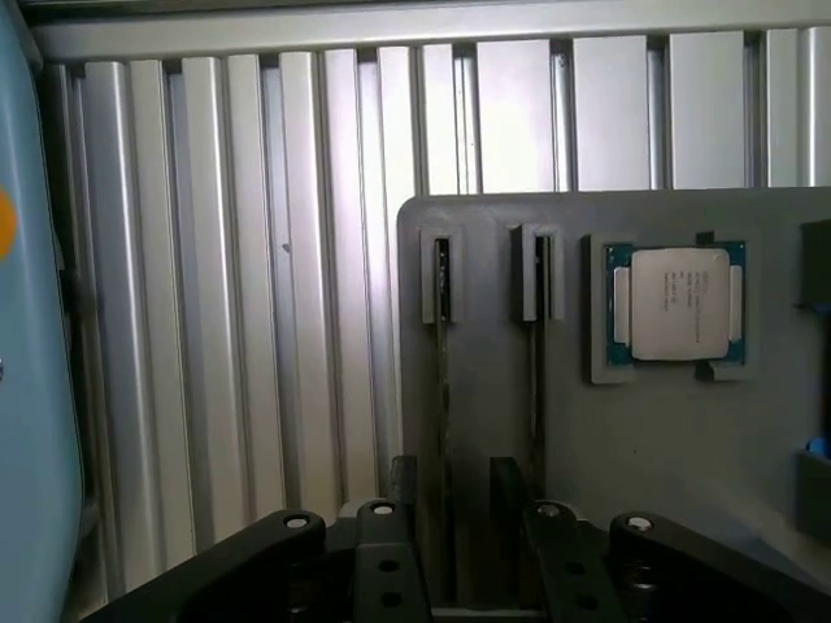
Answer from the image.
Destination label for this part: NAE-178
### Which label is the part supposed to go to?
NAE-178

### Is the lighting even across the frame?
No, bright glare on the metal

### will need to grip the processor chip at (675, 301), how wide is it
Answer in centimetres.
3.8 centimetres

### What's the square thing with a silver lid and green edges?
A processor chip

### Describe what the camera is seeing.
A black gripper reaches over a grey fixture holding a processor chip and thin upright boards in slots, all on a ribbed metal surface.

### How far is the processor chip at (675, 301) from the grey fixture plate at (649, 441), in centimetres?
5.8 centimetres

